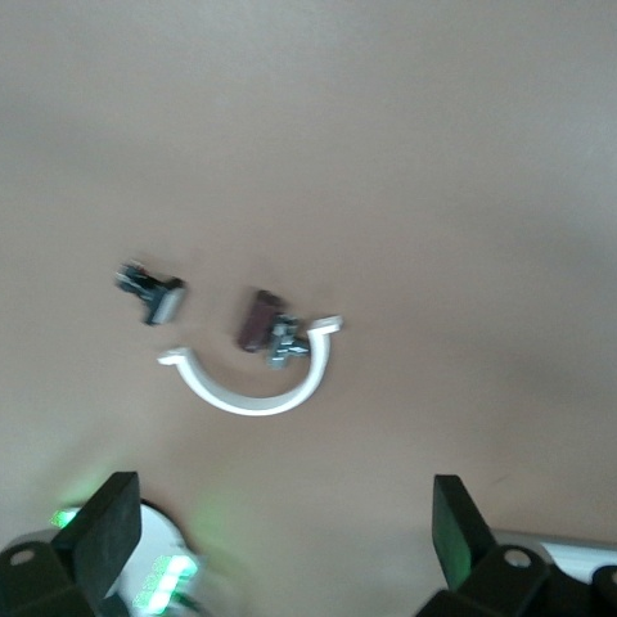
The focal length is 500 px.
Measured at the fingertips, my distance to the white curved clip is 15.9 inches.
